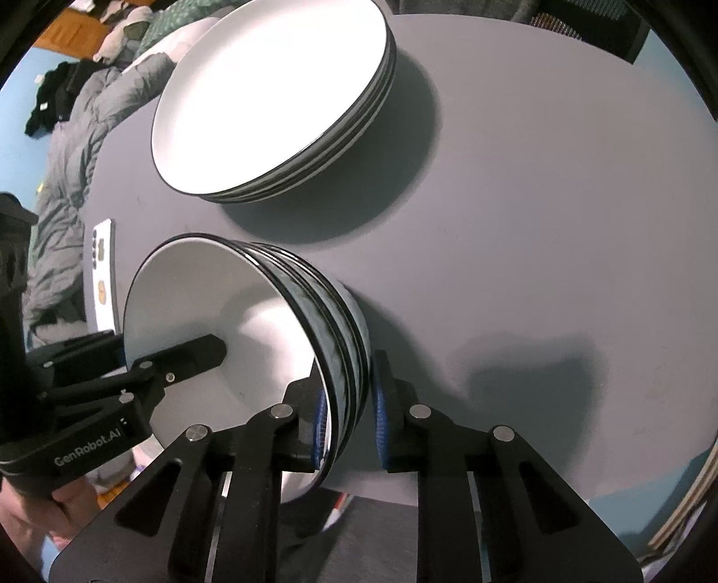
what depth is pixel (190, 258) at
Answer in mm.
95 millimeters.

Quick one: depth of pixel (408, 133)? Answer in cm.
14.3 centimeters.

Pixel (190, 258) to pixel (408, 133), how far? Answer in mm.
135 millimeters.

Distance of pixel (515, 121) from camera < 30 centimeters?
Yes.

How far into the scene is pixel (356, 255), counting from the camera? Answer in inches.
6.3 inches.

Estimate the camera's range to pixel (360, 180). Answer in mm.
154 millimeters.

